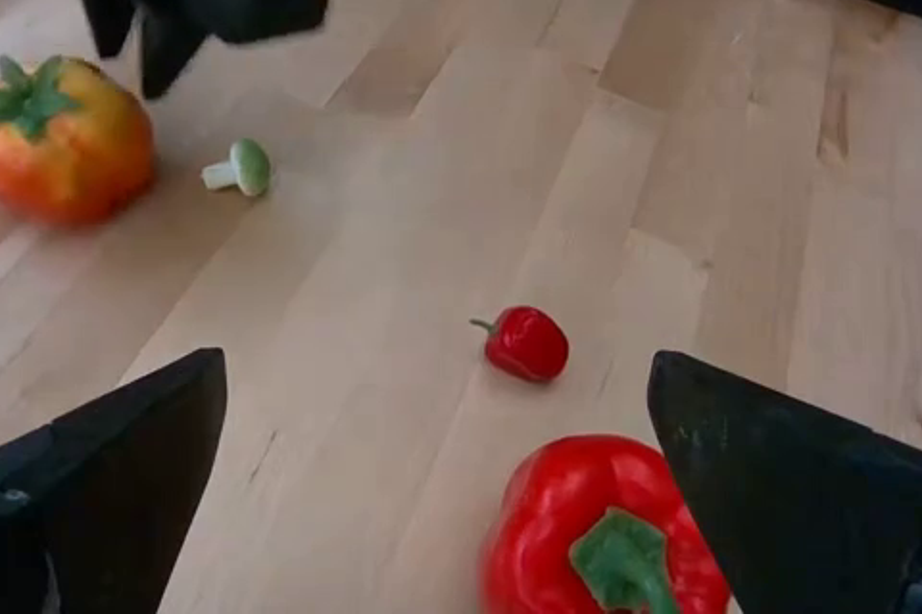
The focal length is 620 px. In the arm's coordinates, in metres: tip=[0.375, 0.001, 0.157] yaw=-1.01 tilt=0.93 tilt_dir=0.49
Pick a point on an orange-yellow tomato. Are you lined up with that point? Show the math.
Orange-yellow tomato: pixel (66, 171)
Where the gripper would land if lowered vertically: (373, 547)
Error right in the picture ≈ -0.147 m
Error up in the picture ≈ 0.155 m
Picture right, in the arm's axes = (cos(yaw), sin(yaw)) = (cos(-1.01), sin(-1.01)) = (0.532, -0.847)
Picture up, in the arm's axes = (-sin(yaw), cos(yaw)) = (0.847, 0.532)
Move = error right * picture right + error up * picture up = -0.147 * (0.532, -0.847) + 0.155 * (0.847, 0.532) = (0.053, 0.207) m
Target = tip + move = (0.375, 0.001) + (0.053, 0.207) = (0.428, 0.208) m
Length of the move = sqrt(0.053^2 + 0.207^2) = 0.214 m
Lined up (within 0.02 m)? 0.214 >= 0.02, so no
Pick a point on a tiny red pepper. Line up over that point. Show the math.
Tiny red pepper: pixel (527, 344)
Where the gripper would land if lowered vertically: (373, 547)
Error right in the picture ≈ 0.066 m
Error up in the picture ≈ 0.081 m
Picture right, in the arm's axes = (cos(yaw), sin(yaw)) = (cos(-1.01), sin(-1.01)) = (0.532, -0.847)
Picture up, in the arm's axes = (-sin(yaw), cos(yaw)) = (0.847, 0.532)
Move = error right * picture right + error up * picture up = 0.066 * (0.532, -0.847) + 0.081 * (0.847, 0.532) = (0.104, -0.013) m
Target = tip + move = (0.375, 0.001) + (0.104, -0.013) = (0.479, -0.012) m
Length of the move = sqrt(0.104^2 + (-0.013)^2) = 0.105 m
Lined up already (within 0.02 m)? 0.105 >= 0.02, so no
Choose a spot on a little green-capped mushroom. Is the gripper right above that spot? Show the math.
Little green-capped mushroom: pixel (242, 171)
Where the gripper would land if lowered vertically: (373, 547)
Error right in the picture ≈ -0.068 m
Error up in the picture ≈ 0.172 m
Picture right, in the arm's axes = (cos(yaw), sin(yaw)) = (cos(-1.01), sin(-1.01)) = (0.532, -0.847)
Picture up, in the arm's axes = (-sin(yaw), cos(yaw)) = (0.847, 0.532)
Move = error right * picture right + error up * picture up = -0.068 * (0.532, -0.847) + 0.172 * (0.847, 0.532) = (0.110, 0.149) m
Target = tip + move = (0.375, 0.001) + (0.110, 0.149) = (0.485, 0.150) m
Length of the move = sqrt(0.110^2 + 0.149^2) = 0.185 m
Lined up (within 0.02 m)? 0.185 >= 0.02, so no
